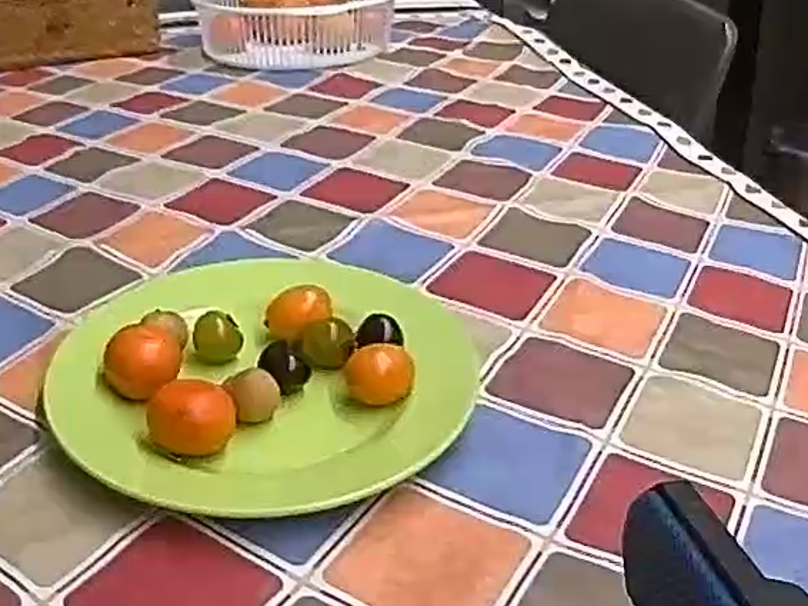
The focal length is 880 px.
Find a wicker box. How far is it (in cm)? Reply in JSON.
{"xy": [66, 15], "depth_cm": 106.5}
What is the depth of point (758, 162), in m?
2.08
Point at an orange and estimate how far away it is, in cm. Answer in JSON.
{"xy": [193, 415], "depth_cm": 38.7}
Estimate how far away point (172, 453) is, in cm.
39.9
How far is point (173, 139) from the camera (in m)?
0.81
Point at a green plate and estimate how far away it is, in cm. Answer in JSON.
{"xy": [327, 453], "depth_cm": 40.2}
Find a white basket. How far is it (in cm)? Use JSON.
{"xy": [240, 33], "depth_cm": 99.8}
